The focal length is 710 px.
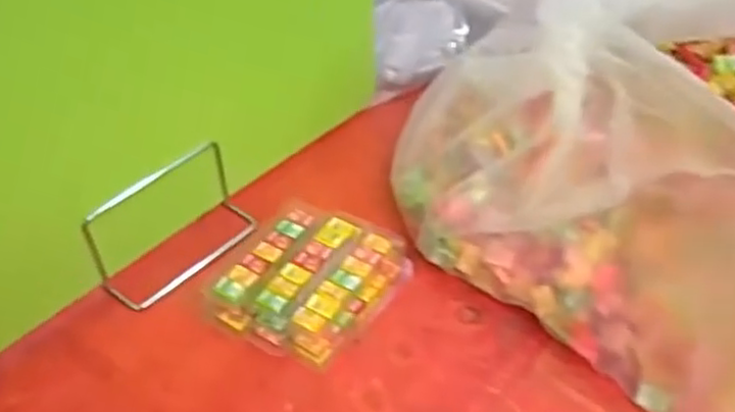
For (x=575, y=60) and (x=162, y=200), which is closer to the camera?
(x=575, y=60)

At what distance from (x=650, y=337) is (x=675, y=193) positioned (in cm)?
11.6

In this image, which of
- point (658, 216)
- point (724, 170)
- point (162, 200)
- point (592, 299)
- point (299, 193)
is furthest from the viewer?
point (299, 193)

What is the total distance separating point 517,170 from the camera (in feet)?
2.079

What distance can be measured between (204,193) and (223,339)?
0.536ft

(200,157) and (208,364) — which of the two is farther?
(200,157)

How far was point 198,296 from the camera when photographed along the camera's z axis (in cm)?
64.1

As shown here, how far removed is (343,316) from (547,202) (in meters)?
0.196

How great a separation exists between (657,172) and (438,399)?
24.1 cm

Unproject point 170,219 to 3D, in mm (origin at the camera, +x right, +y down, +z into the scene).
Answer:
(-189, 13, 685)

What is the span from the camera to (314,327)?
0.586 metres

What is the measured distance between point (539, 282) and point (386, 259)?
13.7 cm

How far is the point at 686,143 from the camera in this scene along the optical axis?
1.617ft

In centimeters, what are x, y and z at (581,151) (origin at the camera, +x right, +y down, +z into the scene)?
(18.0, -4.6, 59.8)

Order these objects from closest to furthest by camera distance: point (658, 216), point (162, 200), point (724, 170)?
point (724, 170) < point (658, 216) < point (162, 200)

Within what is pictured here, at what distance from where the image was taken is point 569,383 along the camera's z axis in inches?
22.39

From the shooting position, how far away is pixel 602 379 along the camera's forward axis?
22.55 inches

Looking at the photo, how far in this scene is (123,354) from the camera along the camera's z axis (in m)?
0.603

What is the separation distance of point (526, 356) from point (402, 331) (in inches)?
4.13

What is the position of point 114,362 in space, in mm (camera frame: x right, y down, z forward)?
(-212, 131, 597)

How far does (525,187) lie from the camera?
621 mm

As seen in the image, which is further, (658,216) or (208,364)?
(208,364)

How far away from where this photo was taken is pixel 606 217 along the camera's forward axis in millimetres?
583
